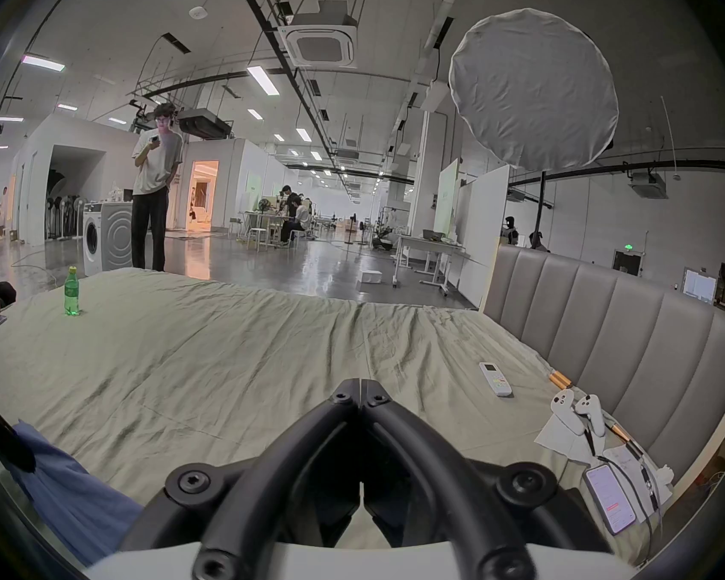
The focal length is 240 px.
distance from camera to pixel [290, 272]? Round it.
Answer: 140 inches
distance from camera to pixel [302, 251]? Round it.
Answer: 205 inches
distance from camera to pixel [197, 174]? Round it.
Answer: 236 inches
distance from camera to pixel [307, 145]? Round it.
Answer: 272 inches
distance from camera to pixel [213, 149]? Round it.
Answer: 224 inches
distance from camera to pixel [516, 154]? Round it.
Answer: 37 inches
